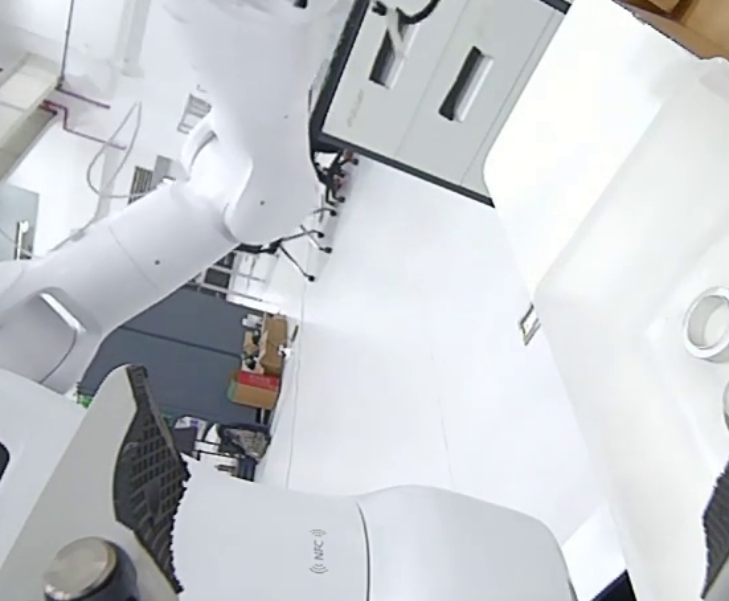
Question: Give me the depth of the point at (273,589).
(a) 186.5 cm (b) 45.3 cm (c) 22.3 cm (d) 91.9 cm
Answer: b

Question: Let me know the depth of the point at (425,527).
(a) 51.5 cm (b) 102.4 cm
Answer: a

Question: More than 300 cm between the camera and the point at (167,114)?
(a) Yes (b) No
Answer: a

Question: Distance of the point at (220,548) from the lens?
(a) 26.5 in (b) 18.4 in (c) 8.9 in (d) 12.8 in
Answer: b

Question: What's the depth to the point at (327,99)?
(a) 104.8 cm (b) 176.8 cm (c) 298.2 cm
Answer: a

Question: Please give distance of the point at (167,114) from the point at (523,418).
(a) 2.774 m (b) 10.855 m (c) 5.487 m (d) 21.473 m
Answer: c

